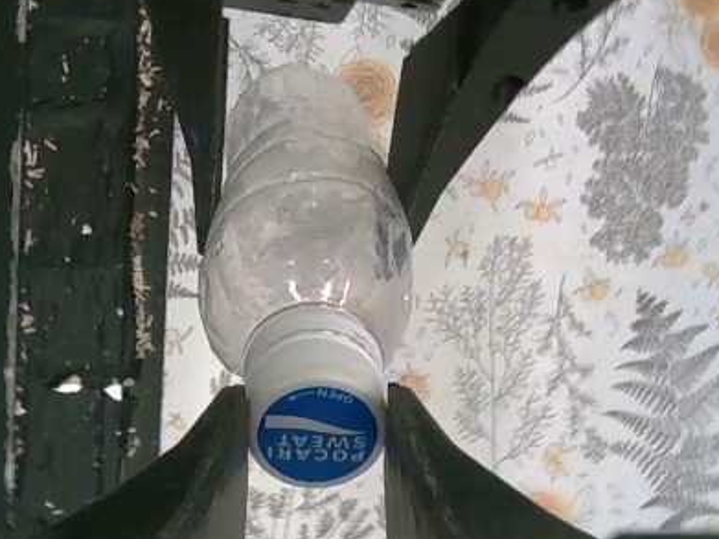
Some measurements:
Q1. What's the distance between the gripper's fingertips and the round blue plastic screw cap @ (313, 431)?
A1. roughly 1.1 centimeters

